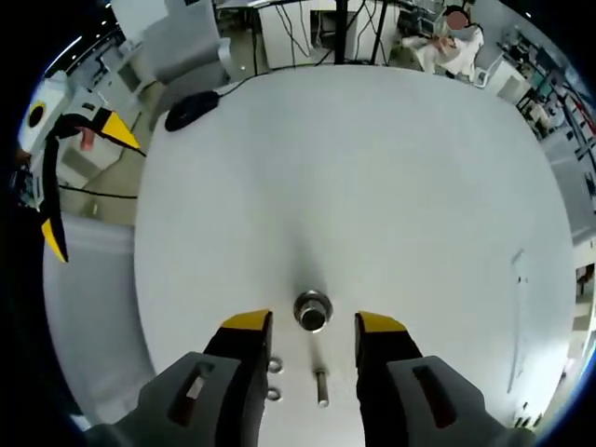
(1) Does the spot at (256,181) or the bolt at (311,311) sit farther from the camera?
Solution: the spot at (256,181)
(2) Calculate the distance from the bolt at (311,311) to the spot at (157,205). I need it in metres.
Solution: 0.258 m
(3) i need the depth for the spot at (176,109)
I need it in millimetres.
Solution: 243 mm
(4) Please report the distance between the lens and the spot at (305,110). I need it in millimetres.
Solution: 255 mm
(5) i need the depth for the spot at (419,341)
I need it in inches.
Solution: 6.6 in
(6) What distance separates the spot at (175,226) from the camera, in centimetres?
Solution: 21.6 cm
